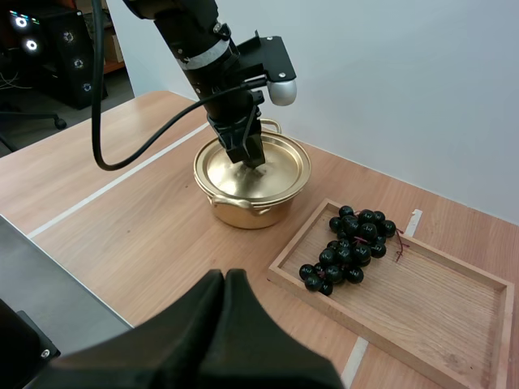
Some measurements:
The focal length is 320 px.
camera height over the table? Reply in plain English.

The camera is at 35.5 cm.

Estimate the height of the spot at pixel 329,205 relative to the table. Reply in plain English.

Its height is 2.0 cm.

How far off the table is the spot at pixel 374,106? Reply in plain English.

It's 11.8 cm up.

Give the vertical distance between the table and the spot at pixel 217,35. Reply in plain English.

It's 26.1 cm up.

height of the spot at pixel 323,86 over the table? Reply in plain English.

It's 12.7 cm up.

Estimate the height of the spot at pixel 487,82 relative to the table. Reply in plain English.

It's 19.5 cm up.

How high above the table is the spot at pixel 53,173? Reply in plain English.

Its height is 0.0 cm.

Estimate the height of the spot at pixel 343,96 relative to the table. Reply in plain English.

Its height is 11.9 cm.

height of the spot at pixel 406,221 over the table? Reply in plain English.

It's 0.0 cm up.

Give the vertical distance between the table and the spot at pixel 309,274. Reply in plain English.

It's 3.8 cm up.

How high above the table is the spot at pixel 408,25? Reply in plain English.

It's 24.2 cm up.

